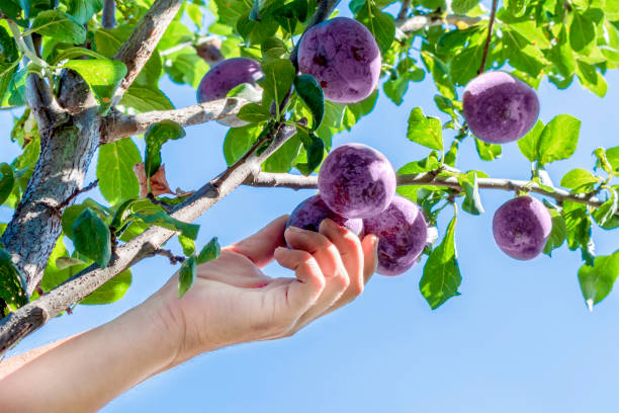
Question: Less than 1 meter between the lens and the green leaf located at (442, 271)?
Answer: Yes.

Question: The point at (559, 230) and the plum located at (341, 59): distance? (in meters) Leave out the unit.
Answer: 0.263

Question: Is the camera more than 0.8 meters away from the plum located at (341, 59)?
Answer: No.

